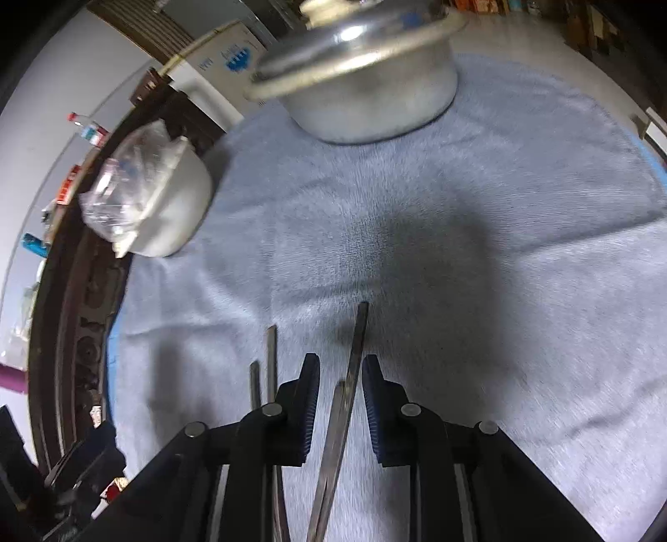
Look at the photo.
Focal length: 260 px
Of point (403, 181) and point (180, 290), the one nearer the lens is point (403, 181).
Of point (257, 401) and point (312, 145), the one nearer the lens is point (257, 401).
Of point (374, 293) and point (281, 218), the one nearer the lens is point (374, 293).
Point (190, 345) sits 228 mm from the camera.
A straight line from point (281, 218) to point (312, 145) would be 96 mm long.
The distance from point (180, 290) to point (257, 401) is 180 mm.
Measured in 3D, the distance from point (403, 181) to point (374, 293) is 91 mm.
